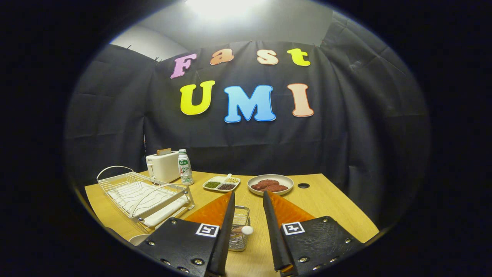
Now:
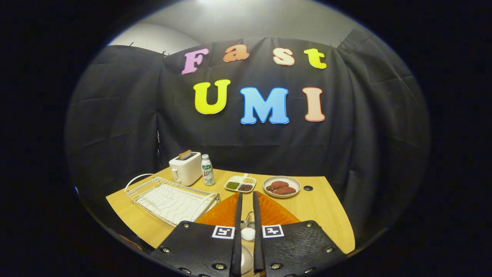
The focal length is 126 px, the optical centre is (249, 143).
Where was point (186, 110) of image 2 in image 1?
[172, 112]
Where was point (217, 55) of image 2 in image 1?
[205, 59]
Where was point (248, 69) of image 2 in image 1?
[232, 70]
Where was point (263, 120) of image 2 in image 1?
[248, 118]
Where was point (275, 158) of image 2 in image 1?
[263, 159]
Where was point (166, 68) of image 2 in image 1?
[157, 73]
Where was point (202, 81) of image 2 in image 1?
[189, 84]
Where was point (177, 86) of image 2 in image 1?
[165, 90]
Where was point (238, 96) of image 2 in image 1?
[222, 95]
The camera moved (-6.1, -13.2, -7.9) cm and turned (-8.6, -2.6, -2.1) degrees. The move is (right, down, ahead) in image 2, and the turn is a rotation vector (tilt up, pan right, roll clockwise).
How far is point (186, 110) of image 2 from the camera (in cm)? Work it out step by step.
Match in image 1: (172, 112)
Lens distortion: too large to triangulate
Depth by eye ≈ 90.6 cm
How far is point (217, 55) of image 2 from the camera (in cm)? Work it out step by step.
Match in image 1: (205, 59)
Lens distortion: too large to triangulate
Depth by eye ≈ 78.5 cm
